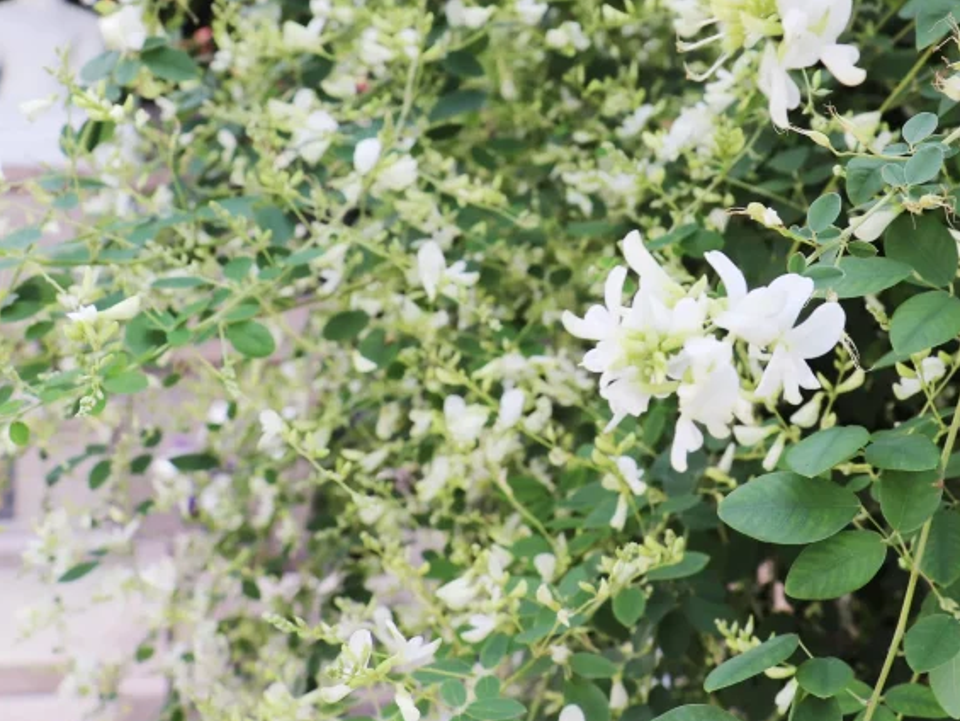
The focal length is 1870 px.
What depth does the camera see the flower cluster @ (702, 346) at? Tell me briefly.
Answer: From the lens, the flower cluster @ (702, 346) is about 35.1 centimeters away.
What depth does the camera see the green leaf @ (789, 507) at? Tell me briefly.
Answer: From the lens, the green leaf @ (789, 507) is about 37.4 centimeters away.
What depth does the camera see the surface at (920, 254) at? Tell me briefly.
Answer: From the lens, the surface at (920, 254) is about 40.1 centimeters away.
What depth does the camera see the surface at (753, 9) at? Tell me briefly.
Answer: From the lens, the surface at (753, 9) is about 36.6 centimeters away.
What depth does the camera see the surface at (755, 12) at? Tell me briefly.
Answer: From the lens, the surface at (755, 12) is about 36.7 centimeters away.
